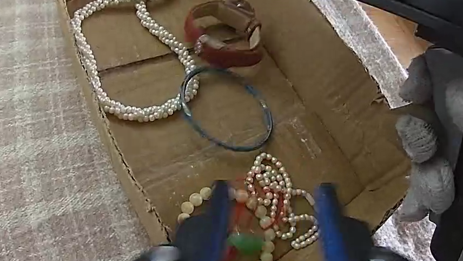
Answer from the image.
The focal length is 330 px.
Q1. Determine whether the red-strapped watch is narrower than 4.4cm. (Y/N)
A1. N.

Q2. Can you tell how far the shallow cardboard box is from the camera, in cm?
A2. Looks like 26cm.

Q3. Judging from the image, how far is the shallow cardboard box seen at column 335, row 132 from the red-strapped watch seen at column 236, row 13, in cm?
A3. About 12cm, straight-line.

